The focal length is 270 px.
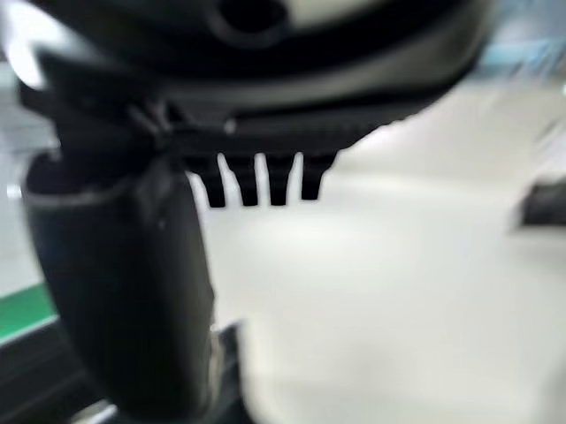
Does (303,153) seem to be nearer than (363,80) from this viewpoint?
No

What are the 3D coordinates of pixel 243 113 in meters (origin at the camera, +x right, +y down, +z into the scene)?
(-0.008, -0.021, 0.053)

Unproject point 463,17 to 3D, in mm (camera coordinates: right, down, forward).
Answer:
(30, -34, 43)

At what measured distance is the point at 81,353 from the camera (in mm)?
70

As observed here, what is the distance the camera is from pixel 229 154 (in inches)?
2.92

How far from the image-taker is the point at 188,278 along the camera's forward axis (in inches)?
3.19

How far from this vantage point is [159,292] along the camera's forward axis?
0.074m

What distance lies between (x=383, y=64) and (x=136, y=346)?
0.302 ft

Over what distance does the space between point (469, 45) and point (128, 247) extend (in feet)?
0.265

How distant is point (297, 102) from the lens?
1.97 inches

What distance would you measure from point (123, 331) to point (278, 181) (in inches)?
3.64

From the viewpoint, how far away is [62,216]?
0.182 feet

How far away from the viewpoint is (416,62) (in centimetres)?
4.7

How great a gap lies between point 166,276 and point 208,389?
53 millimetres

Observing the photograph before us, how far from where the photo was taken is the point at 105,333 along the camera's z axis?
0.071 metres

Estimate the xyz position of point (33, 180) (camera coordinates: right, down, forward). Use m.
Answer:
(-0.049, -0.008, 0.052)

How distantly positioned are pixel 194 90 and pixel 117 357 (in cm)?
7.4

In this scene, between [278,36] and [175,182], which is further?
[175,182]

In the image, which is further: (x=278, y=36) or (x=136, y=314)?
(x=136, y=314)

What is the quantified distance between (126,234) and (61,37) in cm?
3.8

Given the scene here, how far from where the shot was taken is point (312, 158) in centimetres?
10.1
